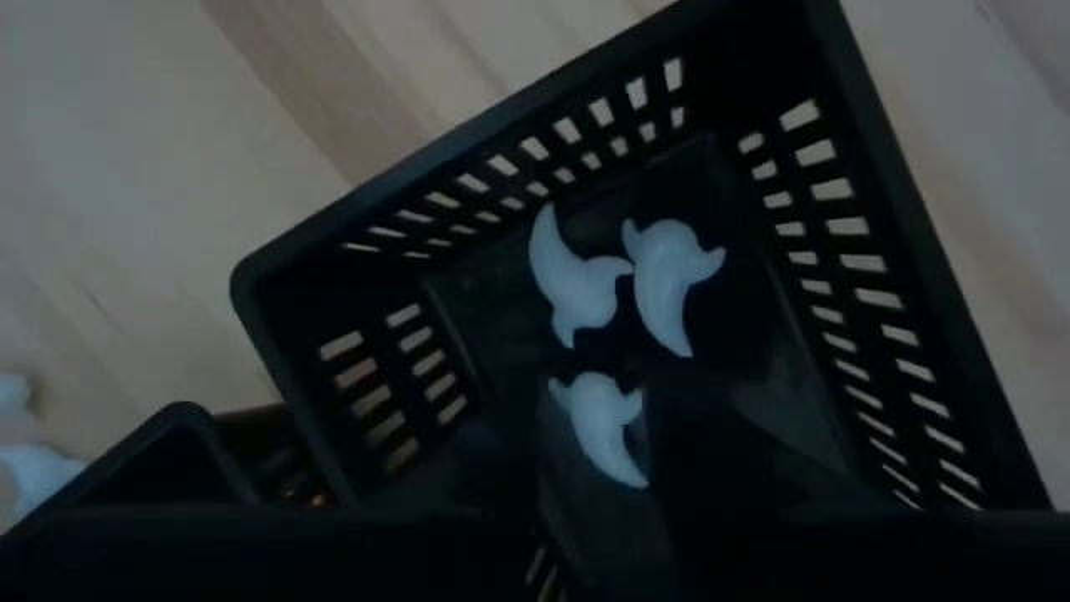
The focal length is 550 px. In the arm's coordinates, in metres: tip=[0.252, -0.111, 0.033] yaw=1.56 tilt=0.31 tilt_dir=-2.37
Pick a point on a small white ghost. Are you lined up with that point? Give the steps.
Small white ghost: at (674, 265)
Spot straight below the gripper: (607, 356)
Gap right in the image ≈ 0.016 m
Gap up in the image ≈ 0.025 m
Image right, in the arm's axes = (cos(yaw), sin(yaw)) = (cos(1.56), sin(1.56)) = (0.011, 1.000)
Image up, in the arm's axes = (-sin(yaw), cos(yaw)) = (-1.000, 0.011)
Move = gap right × image right + gap up × image up = 0.016 × (0.011, 1.000) + 0.025 × (-1.000, 0.011) = (-0.025, 0.016) m
Goal = tip + move = (0.252, -0.111) + (-0.025, 0.016) = (0.227, -0.095) m
Distance to move = √((-0.025)² + 0.016²) = 0.030 m
Lined up (within 0.02 m)? 0.030 ≥ 0.02, so no
